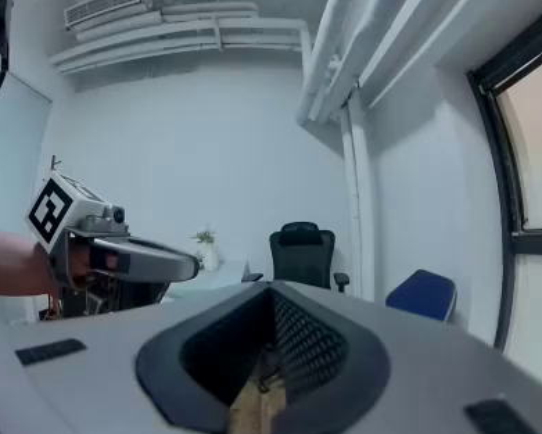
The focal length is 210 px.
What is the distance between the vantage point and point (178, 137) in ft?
5.874

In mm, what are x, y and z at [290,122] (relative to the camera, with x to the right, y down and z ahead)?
(187, -885, 1834)

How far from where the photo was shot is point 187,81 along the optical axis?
5.876 ft

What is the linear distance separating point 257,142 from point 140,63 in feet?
5.735

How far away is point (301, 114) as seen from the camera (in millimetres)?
1676

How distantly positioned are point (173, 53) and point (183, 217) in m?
1.852

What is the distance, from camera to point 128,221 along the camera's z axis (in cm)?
178.6

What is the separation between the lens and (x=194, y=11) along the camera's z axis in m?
1.305

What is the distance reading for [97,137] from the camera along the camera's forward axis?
5.773 feet

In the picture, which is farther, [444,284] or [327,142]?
[327,142]

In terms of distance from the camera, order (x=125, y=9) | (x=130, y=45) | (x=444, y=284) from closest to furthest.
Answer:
(x=444, y=284)
(x=125, y=9)
(x=130, y=45)

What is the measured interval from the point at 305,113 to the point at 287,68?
68.3cm

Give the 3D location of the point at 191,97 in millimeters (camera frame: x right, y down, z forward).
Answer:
(-798, -1171, 1793)

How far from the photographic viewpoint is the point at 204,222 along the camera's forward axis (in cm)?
180.0

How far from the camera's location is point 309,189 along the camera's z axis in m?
1.838

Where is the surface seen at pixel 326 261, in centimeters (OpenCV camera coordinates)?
(42.3, 34.6, 159.3)

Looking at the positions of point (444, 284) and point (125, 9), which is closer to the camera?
point (444, 284)

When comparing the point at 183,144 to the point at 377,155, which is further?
the point at 183,144

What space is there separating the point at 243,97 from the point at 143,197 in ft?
4.479

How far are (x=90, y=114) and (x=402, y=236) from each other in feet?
10.557

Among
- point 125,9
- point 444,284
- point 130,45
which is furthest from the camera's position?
point 130,45

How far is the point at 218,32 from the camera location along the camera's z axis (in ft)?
4.533

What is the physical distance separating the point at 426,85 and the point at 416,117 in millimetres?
190
